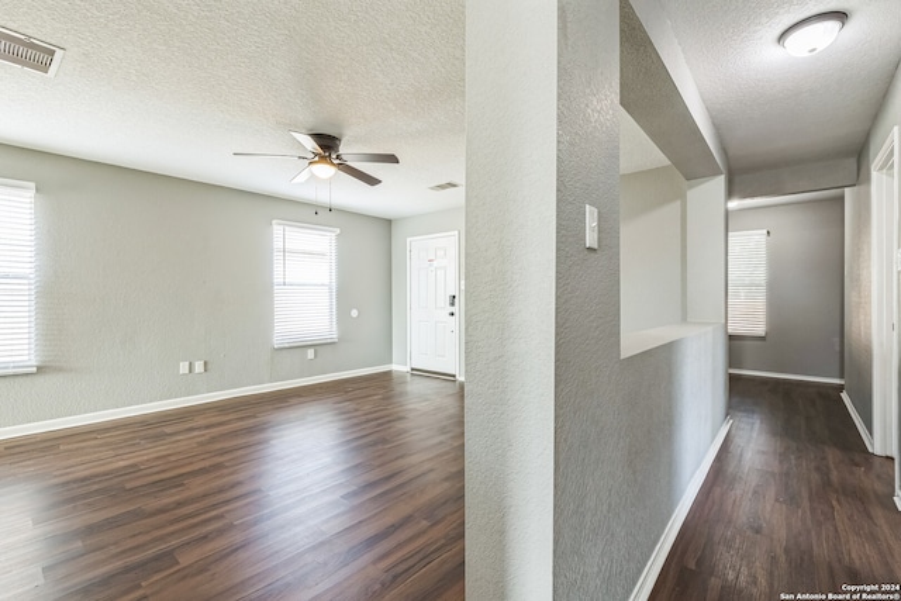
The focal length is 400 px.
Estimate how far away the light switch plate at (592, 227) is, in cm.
114.2
